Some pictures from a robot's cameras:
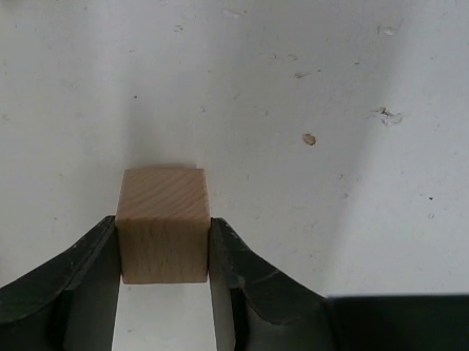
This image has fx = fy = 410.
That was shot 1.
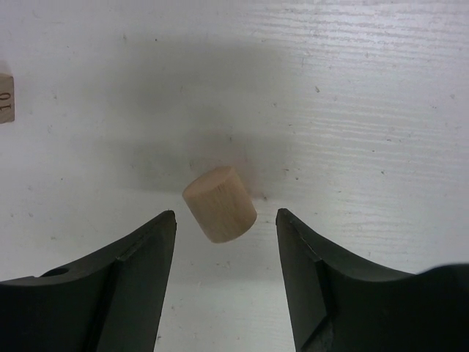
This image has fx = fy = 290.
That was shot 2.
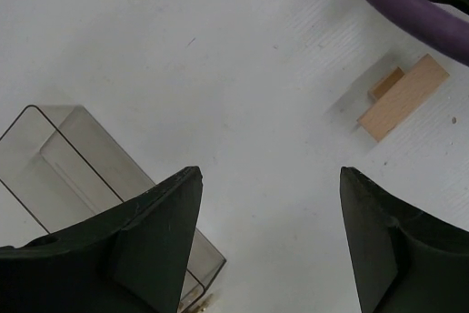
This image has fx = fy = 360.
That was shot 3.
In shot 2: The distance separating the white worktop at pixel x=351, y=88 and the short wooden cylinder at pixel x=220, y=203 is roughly 8 cm.
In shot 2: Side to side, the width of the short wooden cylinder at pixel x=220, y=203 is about 3 cm.
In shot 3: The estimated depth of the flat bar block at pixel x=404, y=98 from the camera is 28 cm.
